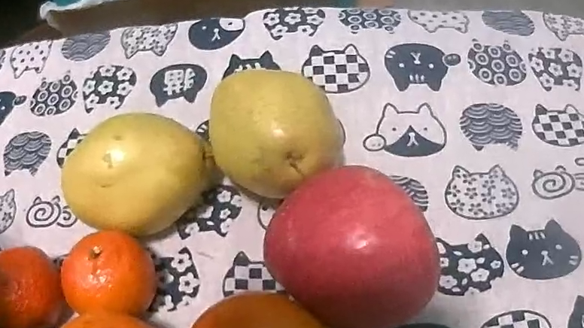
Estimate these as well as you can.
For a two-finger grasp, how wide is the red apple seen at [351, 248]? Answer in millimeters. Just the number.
70
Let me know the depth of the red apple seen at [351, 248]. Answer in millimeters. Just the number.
171
